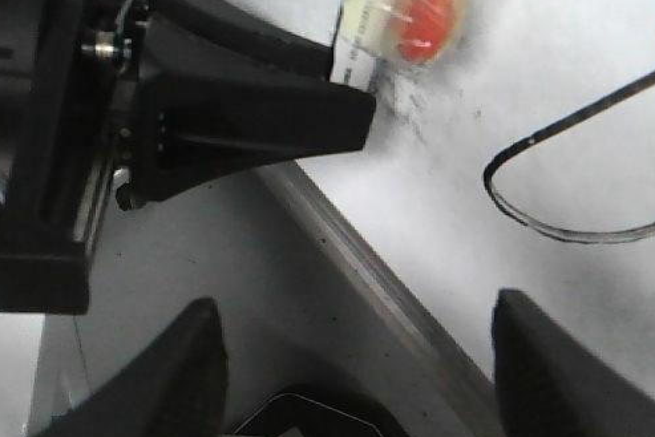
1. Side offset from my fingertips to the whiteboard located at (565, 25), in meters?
right: 0.059
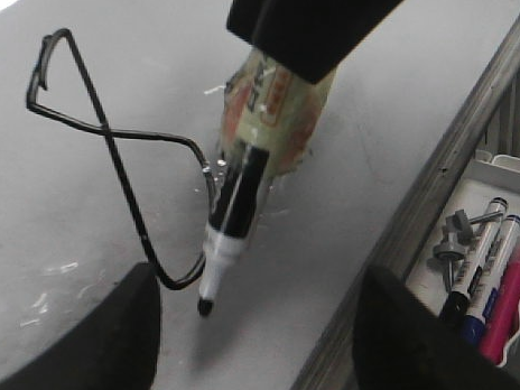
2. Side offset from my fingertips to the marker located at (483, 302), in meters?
right: 0.170
